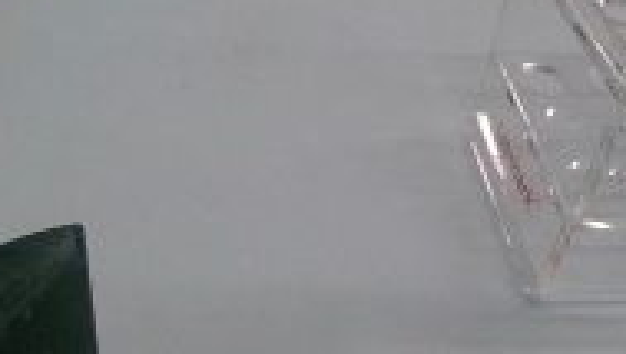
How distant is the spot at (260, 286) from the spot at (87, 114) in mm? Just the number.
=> 96
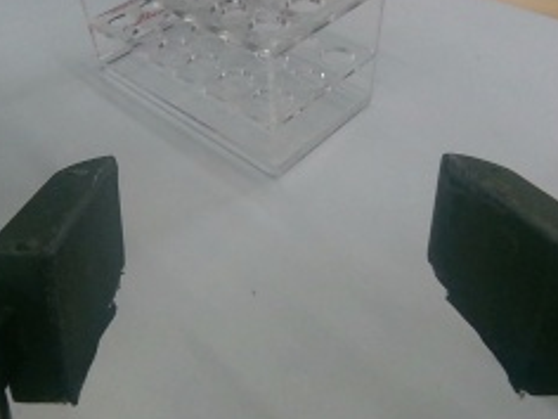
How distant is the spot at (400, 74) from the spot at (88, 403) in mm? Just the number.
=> 244
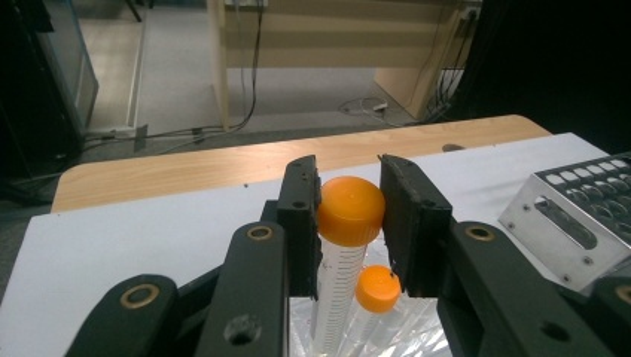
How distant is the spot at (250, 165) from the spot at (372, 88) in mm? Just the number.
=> 2059
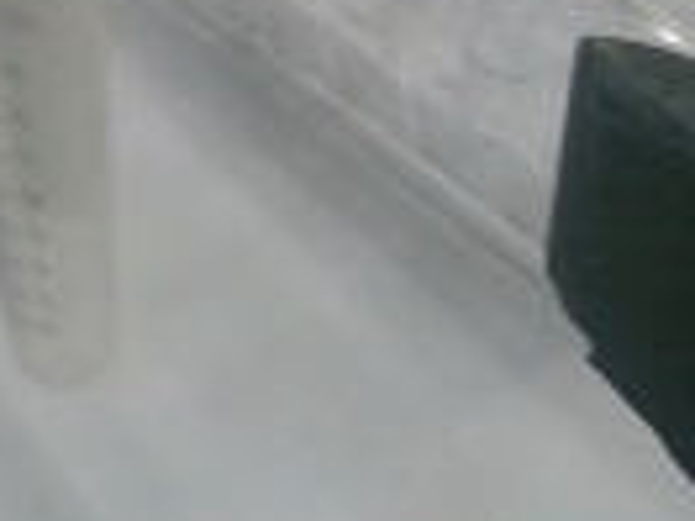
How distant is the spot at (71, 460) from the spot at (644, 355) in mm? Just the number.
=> 121
